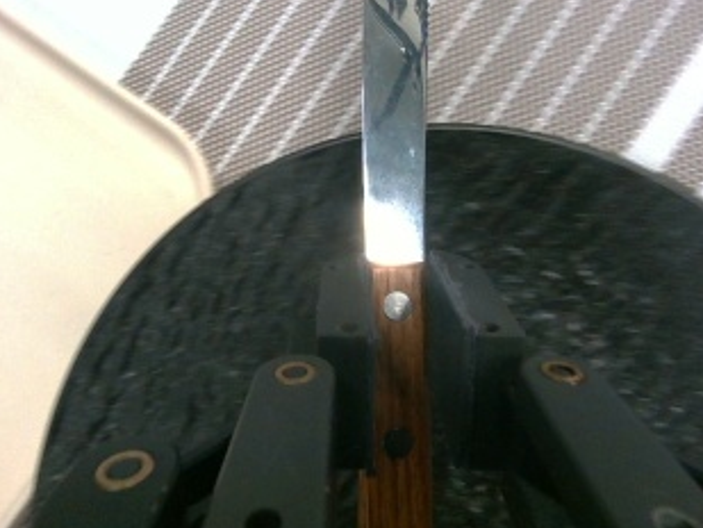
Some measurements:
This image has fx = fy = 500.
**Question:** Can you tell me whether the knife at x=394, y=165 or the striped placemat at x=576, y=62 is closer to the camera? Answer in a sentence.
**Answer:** Pretty sure it's the knife.

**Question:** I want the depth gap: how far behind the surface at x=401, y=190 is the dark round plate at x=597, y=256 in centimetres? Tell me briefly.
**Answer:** Estimated 2.6 centimetres.

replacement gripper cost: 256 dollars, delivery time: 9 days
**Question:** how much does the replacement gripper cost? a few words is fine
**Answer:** 256 dollars

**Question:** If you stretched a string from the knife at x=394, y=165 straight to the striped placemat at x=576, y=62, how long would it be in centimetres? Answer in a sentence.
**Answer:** I'd say 8.9 centimetres.

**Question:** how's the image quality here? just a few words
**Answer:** a bit blurry, with bright glare

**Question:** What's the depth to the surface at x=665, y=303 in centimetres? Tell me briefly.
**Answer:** About 11.9 centimetres.

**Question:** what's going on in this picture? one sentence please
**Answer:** a dark gripper is holding a metal-bladed utensil by its wooden handle above a round black textured surface, with a striped mat and a beige tray-like object behind.

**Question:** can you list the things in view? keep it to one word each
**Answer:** gripper, knife, plate, mat, tray

